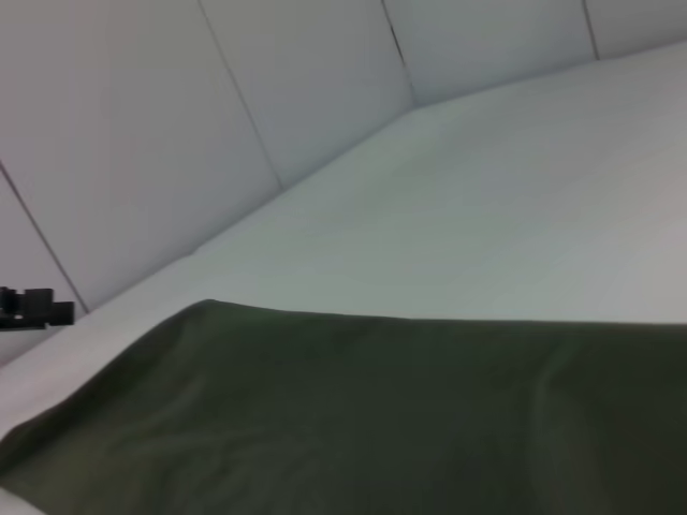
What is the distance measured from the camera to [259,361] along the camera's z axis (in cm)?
50.2

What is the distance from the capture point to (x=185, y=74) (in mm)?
1006

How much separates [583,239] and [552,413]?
21.9 centimetres

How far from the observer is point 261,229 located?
938 millimetres

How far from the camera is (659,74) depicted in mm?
838

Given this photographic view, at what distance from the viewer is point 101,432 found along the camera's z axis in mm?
484

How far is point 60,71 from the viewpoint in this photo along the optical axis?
0.882 metres

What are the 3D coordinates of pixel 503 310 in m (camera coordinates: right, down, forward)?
(0.104, 0.033, 0.439)

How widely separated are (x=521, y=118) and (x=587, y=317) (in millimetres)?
586

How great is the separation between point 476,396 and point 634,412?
8.4 centimetres

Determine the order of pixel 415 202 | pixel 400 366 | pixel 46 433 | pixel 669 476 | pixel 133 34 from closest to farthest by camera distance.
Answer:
pixel 669 476
pixel 400 366
pixel 46 433
pixel 415 202
pixel 133 34

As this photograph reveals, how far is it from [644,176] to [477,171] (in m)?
0.239

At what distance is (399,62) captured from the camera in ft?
4.278

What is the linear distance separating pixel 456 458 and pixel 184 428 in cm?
22.0

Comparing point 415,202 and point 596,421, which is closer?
point 596,421

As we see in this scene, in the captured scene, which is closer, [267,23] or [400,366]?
[400,366]

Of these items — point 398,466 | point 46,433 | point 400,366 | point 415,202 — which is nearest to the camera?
point 398,466

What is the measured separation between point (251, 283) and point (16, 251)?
35.1 cm

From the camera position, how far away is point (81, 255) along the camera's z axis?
91.2 cm

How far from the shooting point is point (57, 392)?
0.663 metres

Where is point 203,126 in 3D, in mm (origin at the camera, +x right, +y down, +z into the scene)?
(-231, -214, 1032)

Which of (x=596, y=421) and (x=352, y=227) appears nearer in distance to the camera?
(x=596, y=421)

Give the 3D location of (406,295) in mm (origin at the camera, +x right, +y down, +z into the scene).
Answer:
(46, 28, 526)
